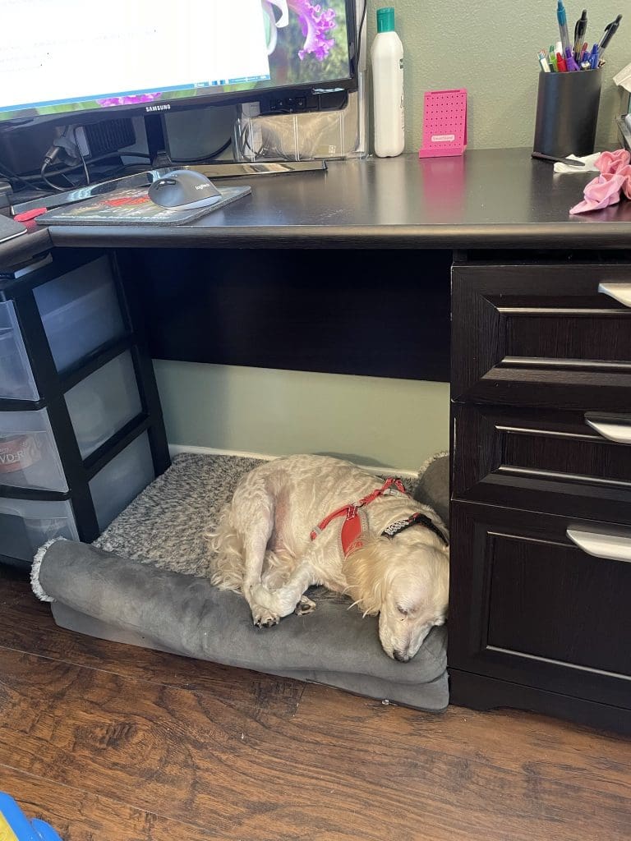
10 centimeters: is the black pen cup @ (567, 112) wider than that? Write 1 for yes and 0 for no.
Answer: 0
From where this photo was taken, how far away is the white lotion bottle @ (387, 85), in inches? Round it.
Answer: 51 inches
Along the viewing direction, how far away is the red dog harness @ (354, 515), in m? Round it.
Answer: 1.30 meters
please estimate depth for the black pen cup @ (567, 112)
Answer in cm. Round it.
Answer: 117 centimeters
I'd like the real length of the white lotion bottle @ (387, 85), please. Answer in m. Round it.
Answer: 0.21 meters
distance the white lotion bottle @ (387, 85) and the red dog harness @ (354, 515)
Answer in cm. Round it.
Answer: 60 centimeters
